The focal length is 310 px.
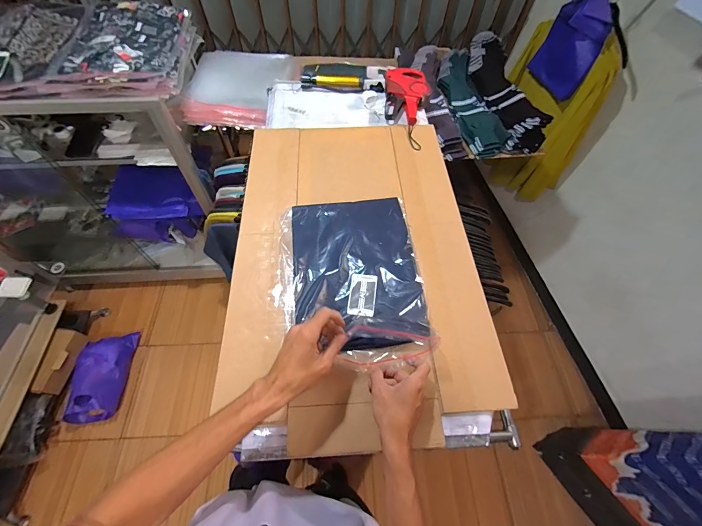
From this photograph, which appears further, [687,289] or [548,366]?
[548,366]

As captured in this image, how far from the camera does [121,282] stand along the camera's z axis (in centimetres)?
162.5

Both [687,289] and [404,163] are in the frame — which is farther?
[687,289]

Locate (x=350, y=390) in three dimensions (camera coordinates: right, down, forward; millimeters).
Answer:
(-1, 215, 533)

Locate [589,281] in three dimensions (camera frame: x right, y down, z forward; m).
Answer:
(1.121, 0.085, 1.478)

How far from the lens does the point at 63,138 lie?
112.3 centimetres

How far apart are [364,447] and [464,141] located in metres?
0.937

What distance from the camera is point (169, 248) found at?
1690 millimetres

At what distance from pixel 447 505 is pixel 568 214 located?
1.408 metres

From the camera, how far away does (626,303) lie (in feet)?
4.448

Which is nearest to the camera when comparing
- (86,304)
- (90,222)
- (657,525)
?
(657,525)

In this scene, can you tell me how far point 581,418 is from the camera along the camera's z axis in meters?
1.331

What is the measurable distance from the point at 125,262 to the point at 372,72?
4.879 ft

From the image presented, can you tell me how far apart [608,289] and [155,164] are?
74.68 inches

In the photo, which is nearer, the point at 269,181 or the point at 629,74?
the point at 269,181

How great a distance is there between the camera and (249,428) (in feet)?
1.362

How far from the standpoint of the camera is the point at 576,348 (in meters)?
1.510

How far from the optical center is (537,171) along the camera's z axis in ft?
4.819

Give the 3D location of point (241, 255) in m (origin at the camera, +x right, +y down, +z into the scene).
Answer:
(-0.234, -0.017, 0.672)

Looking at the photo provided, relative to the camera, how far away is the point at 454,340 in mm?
583

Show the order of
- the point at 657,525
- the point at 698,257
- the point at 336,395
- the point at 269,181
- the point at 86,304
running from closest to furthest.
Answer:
1. the point at 336,395
2. the point at 269,181
3. the point at 657,525
4. the point at 698,257
5. the point at 86,304

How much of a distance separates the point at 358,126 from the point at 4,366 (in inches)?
63.48

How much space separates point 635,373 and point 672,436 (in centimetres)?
36.8
